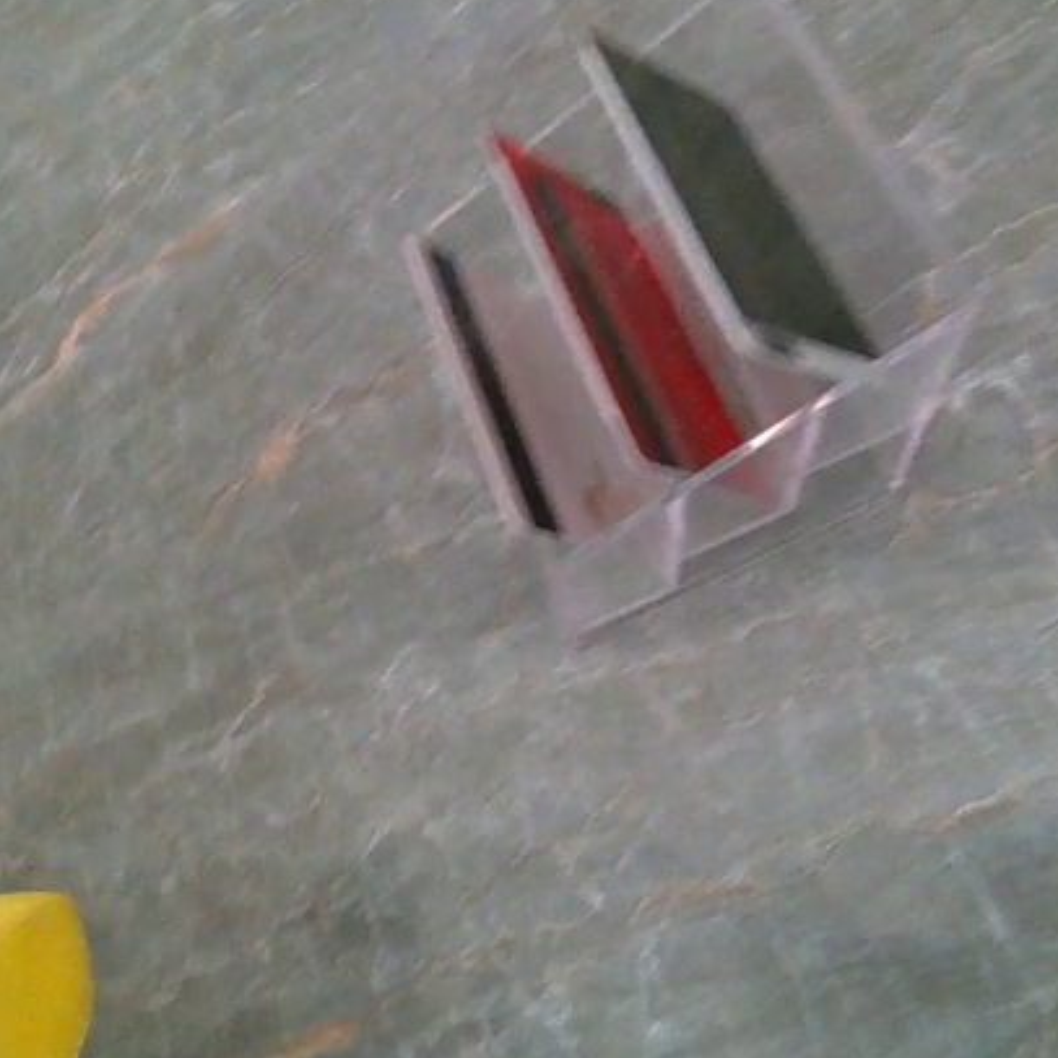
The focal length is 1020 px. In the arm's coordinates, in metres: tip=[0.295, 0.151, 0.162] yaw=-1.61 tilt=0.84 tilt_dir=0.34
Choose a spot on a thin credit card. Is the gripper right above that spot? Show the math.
Thin credit card: at (677, 414)
Going straight down, the gripper lands at: (849, 906)
Gap right in the picture ≈ -0.022 m
Gap up in the picture ≈ 0.103 m
Picture right, in the arm's axes = (cos(yaw), sin(yaw)) = (cos(-1.61), sin(-1.61)) = (-0.039, -0.999)
Picture up, in the arm's axes = (-sin(yaw), cos(yaw)) = (0.999, -0.039)
Move = gap right × picture right + gap up × picture up = -0.022 × (-0.039, -0.999) + 0.103 × (0.999, -0.039) = (0.104, 0.018) m
Target = tip + move = (0.295, 0.151) + (0.104, 0.018) = (0.399, 0.169) m
Distance to move = √(0.104² + 0.018²) = 0.106 m
Lined up (within 0.02 m)? 0.106 ≥ 0.02, so no
